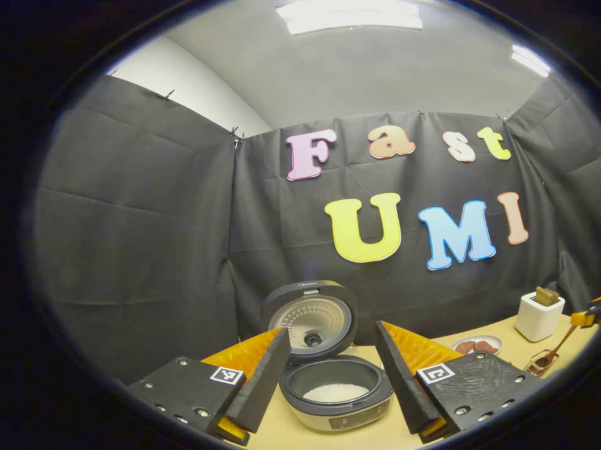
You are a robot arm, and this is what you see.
Q: What's the front-to-back distance from point (x=290, y=146) to point (x=407, y=99), relative to the camera? (Unit: cm) Round it. Just the number.
A: 84
Q: From where the camera is, is point (x=278, y=160) the more distant one compared to point (x=329, y=300)? (yes/no)
A: yes
Q: Which has the larger depth value, point (x=231, y=185) or point (x=469, y=171)?
A: point (x=231, y=185)
Q: How far from point (x=278, y=160) is point (x=329, y=300)? (Unit: cm) Round it. Just the number.
A: 94
Q: Any idea how far point (x=231, y=185) is from point (x=407, y=99)? (Unit: cm) Round it. Just the number.
A: 262
